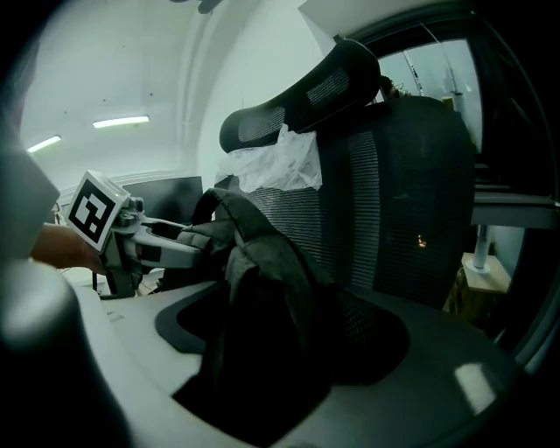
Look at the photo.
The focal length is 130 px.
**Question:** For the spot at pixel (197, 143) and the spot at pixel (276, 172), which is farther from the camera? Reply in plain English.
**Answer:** The spot at pixel (197, 143) is deeper.

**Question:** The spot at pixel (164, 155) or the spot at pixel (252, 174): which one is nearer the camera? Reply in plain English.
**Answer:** That would be the spot at pixel (252, 174).

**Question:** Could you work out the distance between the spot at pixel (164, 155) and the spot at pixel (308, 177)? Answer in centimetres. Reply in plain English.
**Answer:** Close to 385.5 cm.

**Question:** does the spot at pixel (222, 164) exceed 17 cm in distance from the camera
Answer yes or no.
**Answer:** yes

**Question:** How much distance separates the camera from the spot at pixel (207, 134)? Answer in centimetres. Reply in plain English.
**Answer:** I'd estimate 156.1 cm.

